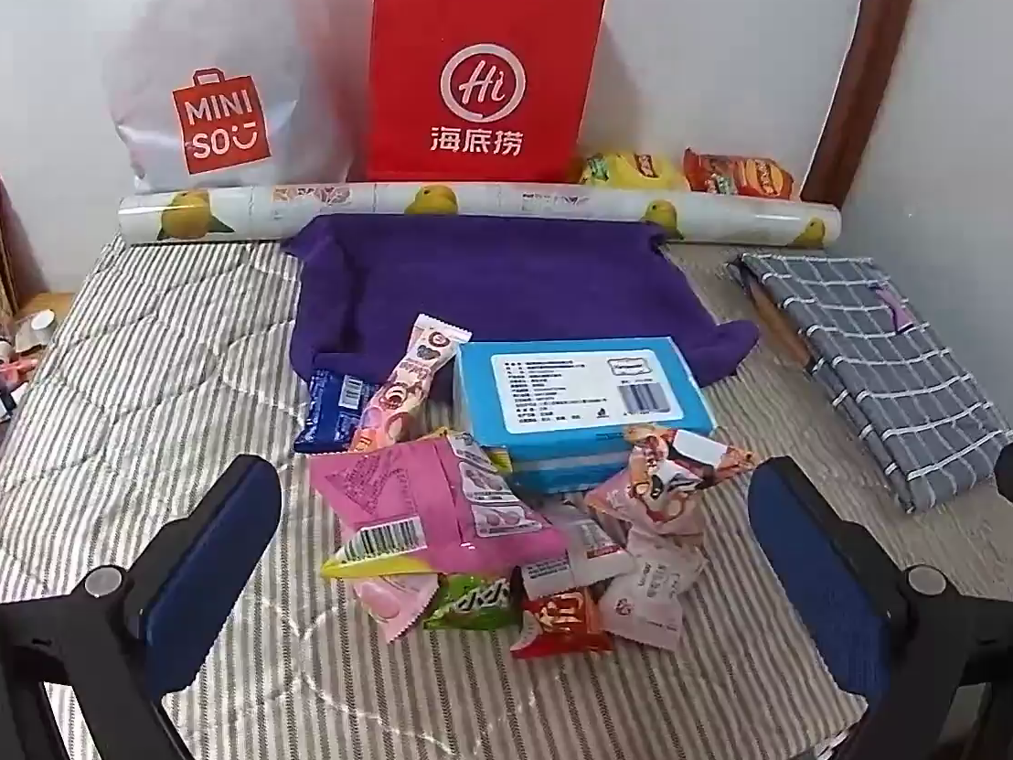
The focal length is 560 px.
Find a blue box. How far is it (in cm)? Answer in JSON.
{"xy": [558, 406], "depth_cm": 33.2}
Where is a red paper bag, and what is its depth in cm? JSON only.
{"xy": [481, 55], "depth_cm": 51.1}
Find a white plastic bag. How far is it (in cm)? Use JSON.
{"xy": [217, 92], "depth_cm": 44.9}
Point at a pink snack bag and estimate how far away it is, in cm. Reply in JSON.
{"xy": [425, 505], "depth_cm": 22.0}
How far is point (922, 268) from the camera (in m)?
0.650
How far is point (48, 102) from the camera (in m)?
0.501
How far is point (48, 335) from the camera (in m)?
0.511
